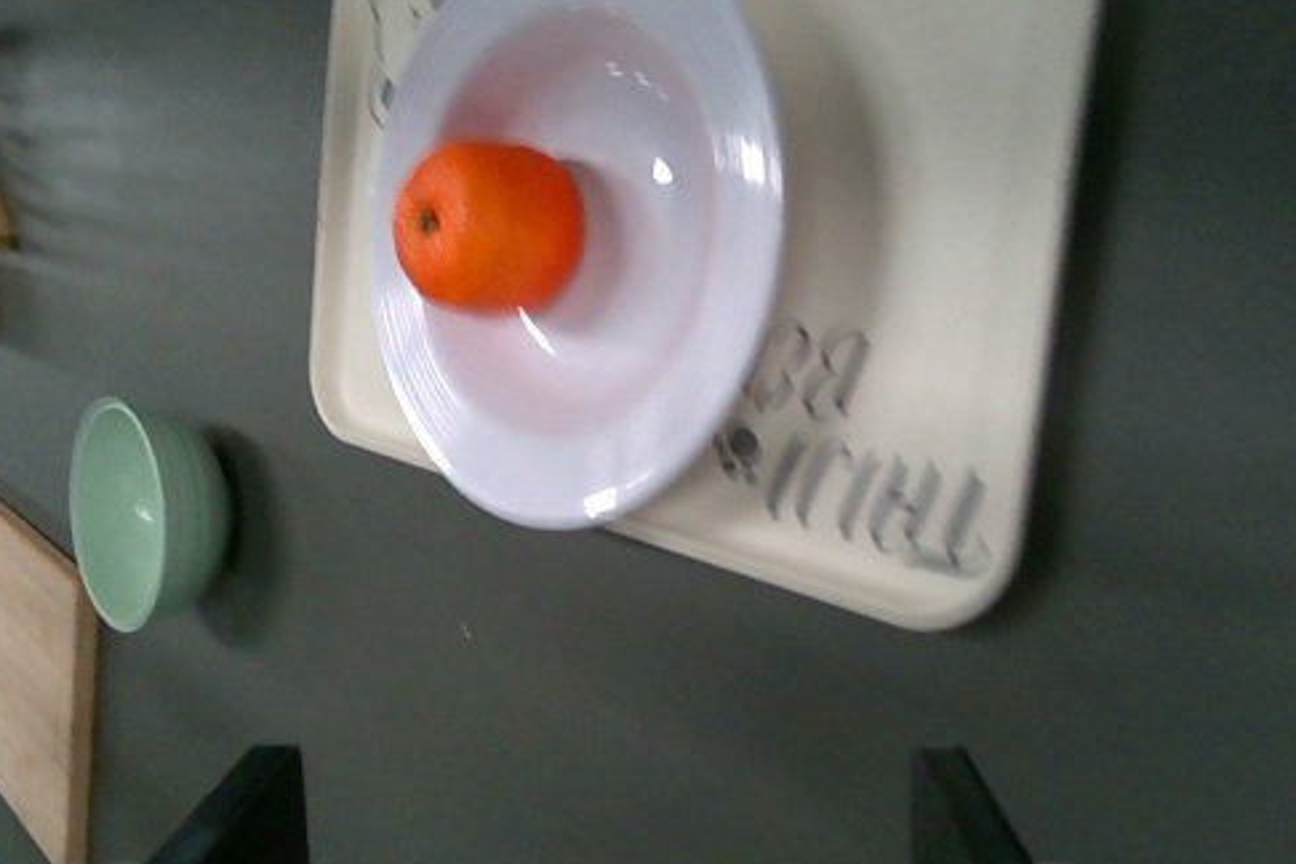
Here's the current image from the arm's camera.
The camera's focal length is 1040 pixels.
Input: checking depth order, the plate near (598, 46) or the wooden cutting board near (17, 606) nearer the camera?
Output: The plate.
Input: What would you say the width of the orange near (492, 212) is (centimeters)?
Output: 7.3 cm.
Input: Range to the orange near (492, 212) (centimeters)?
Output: 38.0 cm.
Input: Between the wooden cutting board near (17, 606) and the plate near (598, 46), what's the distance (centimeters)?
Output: 74.3 cm.
